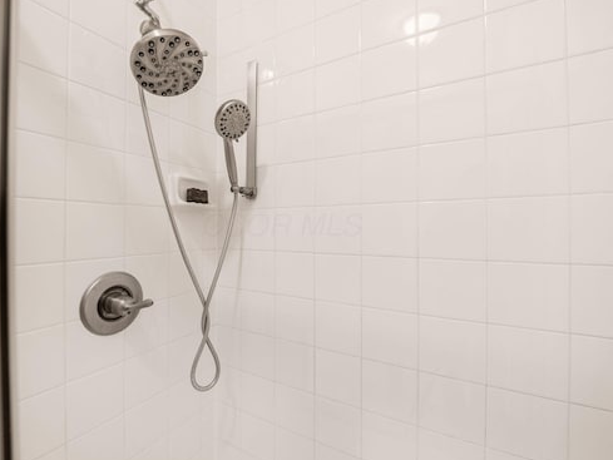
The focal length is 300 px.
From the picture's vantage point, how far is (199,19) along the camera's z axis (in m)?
0.99

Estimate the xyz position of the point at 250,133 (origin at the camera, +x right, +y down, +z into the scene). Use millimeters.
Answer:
(-187, -310, 957)

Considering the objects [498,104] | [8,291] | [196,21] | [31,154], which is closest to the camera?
[8,291]

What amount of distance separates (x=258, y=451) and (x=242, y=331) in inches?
15.0

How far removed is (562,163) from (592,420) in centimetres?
50

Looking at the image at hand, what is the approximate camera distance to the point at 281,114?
3.08 ft

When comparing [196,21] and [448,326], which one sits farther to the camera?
[196,21]

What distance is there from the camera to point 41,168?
1.94 ft

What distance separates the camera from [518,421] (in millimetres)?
691

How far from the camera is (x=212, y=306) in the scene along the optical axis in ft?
3.45

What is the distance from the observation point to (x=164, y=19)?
87 centimetres

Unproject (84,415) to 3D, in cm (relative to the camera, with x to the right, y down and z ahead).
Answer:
(-52, 43, 68)

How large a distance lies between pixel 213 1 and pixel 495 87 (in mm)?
966

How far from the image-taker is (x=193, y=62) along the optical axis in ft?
2.13

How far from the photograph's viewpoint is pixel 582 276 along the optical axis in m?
0.64

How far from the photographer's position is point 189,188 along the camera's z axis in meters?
0.91

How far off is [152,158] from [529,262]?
0.95m

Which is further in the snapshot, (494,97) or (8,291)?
(494,97)

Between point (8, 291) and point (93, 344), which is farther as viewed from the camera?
point (93, 344)

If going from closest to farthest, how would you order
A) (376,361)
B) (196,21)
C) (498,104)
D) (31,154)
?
1. (31,154)
2. (498,104)
3. (376,361)
4. (196,21)

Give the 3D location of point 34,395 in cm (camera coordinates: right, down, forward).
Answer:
(-56, 34, 59)

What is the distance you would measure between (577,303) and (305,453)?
786mm

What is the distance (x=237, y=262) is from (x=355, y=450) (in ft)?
2.06
